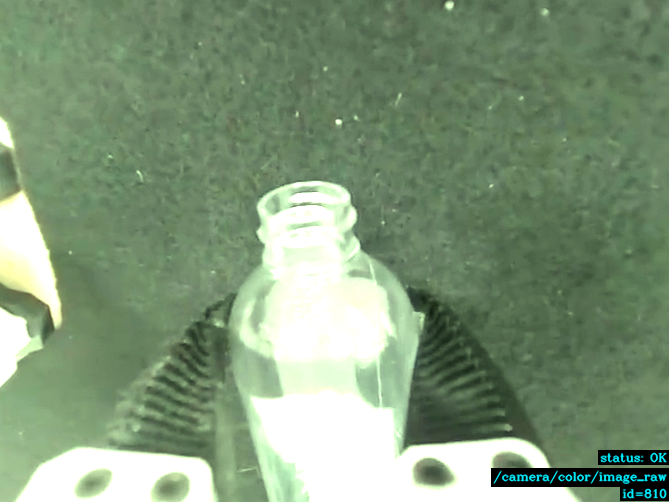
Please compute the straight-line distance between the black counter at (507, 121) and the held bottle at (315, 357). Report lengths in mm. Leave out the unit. 68
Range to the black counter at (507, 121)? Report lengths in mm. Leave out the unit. 106
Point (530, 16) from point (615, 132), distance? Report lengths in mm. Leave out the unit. 31
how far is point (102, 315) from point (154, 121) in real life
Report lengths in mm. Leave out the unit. 63
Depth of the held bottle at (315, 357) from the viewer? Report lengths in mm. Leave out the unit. 112
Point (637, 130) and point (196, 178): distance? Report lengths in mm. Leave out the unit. 101
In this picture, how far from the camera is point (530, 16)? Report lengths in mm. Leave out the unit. 97
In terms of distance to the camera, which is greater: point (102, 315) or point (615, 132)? point (102, 315)
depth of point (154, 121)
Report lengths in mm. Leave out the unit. 115
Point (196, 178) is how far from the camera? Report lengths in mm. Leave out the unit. 121
